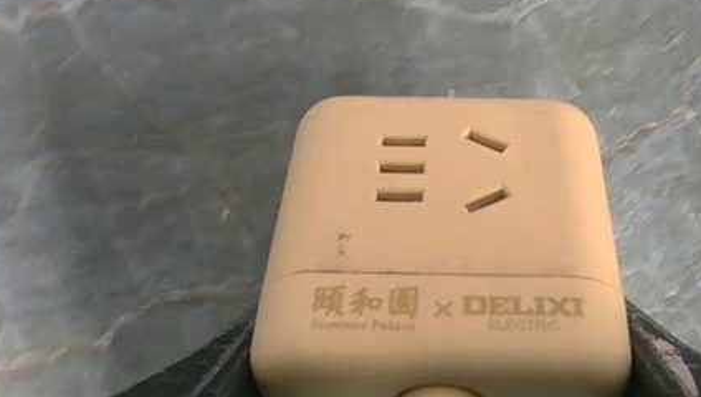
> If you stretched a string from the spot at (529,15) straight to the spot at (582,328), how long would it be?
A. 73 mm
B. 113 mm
B.
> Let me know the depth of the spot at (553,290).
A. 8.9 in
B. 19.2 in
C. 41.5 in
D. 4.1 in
D.
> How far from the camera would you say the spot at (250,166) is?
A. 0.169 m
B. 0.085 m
A.
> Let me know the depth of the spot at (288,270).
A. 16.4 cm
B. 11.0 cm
B.
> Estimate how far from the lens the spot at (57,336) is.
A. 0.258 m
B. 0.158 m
B.
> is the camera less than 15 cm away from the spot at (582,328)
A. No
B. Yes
B.
